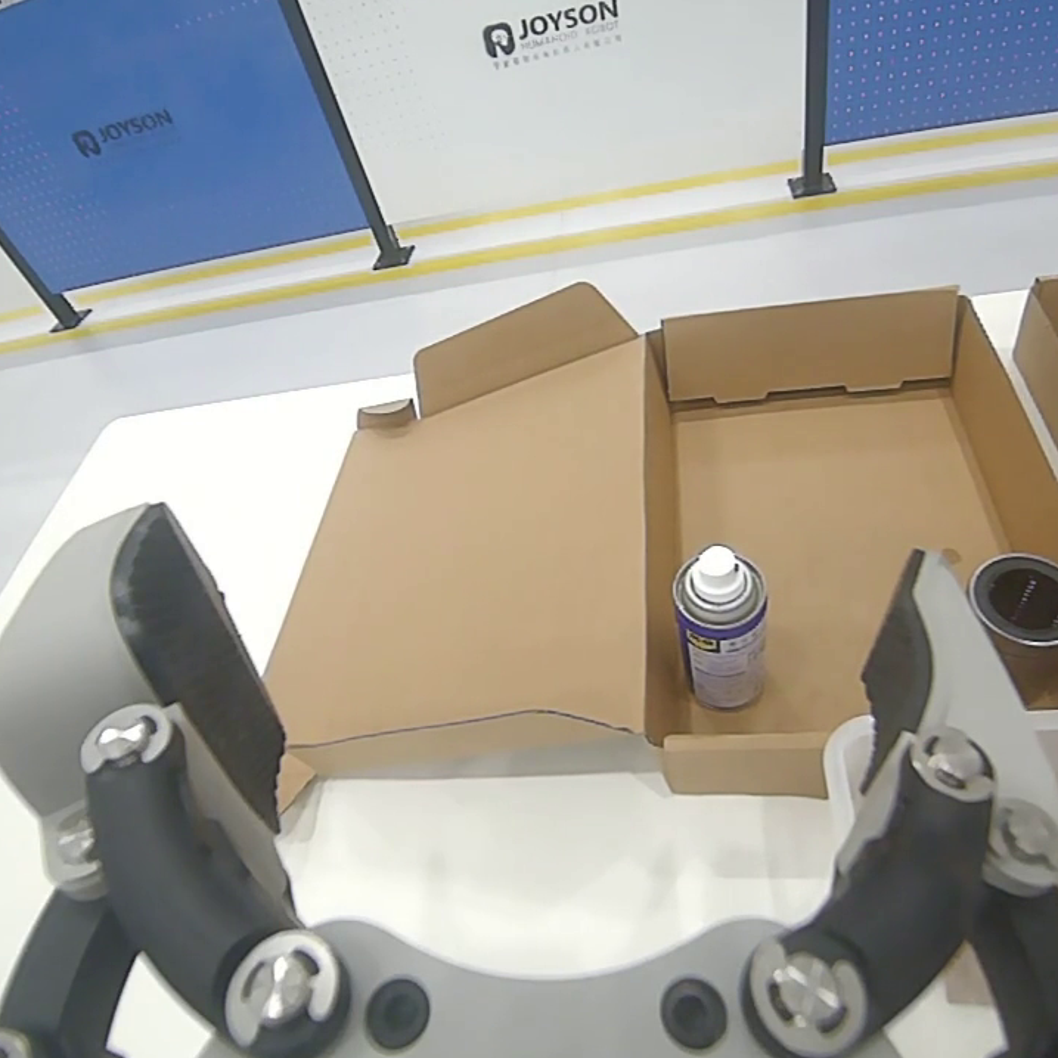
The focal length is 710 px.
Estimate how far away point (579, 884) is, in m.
0.353
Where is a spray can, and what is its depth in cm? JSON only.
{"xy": [719, 627], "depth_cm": 32.5}
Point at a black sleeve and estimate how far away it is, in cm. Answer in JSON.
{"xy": [1032, 604], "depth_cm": 33.0}
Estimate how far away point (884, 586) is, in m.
0.418
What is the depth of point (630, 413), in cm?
46.8
